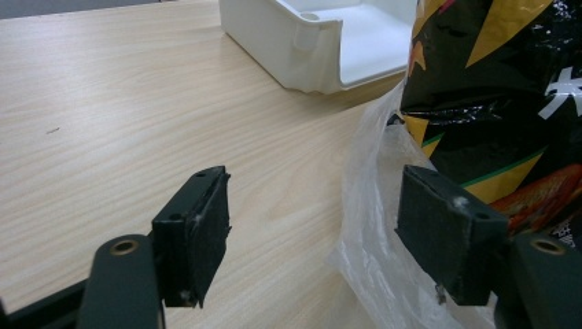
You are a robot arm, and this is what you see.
Query: how far apart the empty white bin seen at (302, 47) and the chips bag seen at (494, 88)
(in meters) Reply in plain English.
Result: Just about 0.154 m.
Query: how far apart the spot at (218, 311) and the spot at (158, 26)
(in meters) Reply in plain English.
Result: Just about 0.334 m.
Query: how far apart the spot at (192, 100) and the spot at (470, 278)
(in meters) Reply in plain English.
Result: Just about 0.254 m.
Query: how far apart the spot at (236, 52) and the spot at (293, 17)
(in meters) Reply in plain English.
Result: Just about 0.121 m.
Query: depth of the spot at (192, 100)
(in meters) Reply in plain English.
Result: Maybe 0.270 m.
